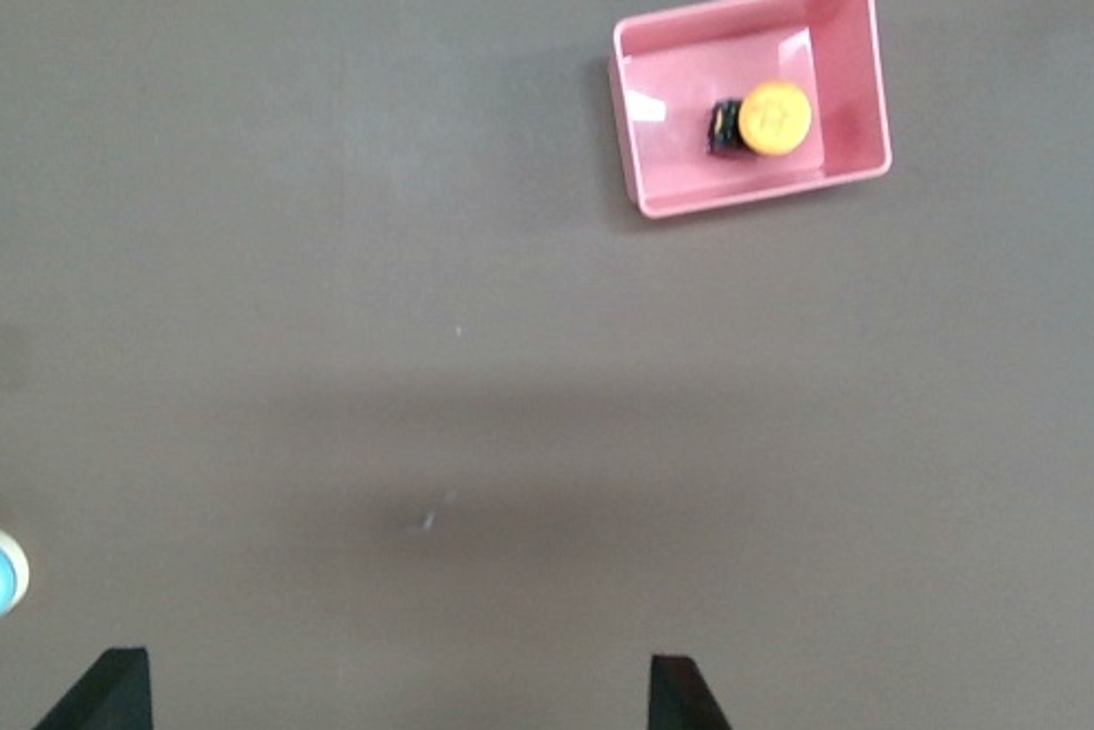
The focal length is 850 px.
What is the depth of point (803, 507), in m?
0.581
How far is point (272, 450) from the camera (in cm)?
57.7
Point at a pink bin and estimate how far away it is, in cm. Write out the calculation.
Location: (860, 66)
Edge pixels: (617, 123), (880, 74)
Size in the image = sqrt((880 - 617)**2 + (123 - 74)**2) = 268 px
Physical size ~ 14.8 cm
Distance = focal length * physical size / size in the image = 850 * 14.8 / 268 = 46.9 cm
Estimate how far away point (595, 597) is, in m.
0.593
